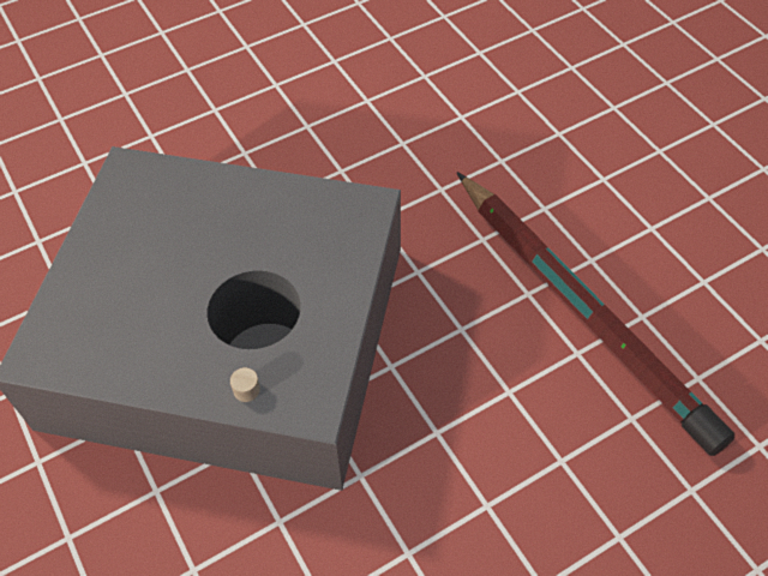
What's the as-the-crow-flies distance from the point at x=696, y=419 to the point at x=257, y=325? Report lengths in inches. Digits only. 5.9
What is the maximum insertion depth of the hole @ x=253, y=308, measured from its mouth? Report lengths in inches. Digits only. 1.3
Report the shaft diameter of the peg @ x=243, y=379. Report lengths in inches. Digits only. 0.3
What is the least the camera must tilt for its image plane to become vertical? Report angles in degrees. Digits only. 56
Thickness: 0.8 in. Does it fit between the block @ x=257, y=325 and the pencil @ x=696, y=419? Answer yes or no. yes
